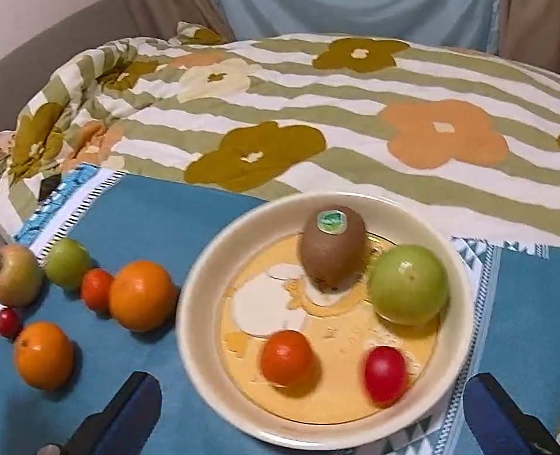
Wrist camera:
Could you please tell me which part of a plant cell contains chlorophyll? Chlorophyll is found in the chloroplasts of a plant cell.
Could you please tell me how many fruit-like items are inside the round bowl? Four items
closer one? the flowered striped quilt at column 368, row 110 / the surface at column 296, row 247 the surface at column 296, row 247
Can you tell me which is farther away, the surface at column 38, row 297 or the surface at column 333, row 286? the surface at column 38, row 297
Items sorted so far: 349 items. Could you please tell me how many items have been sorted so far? So far, 349 items have been sorted.
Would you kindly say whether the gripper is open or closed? Open
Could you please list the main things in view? Fruit-like items, a round bowl, a blue cloth, a flowered striped quilt, curtains and gripper fingers
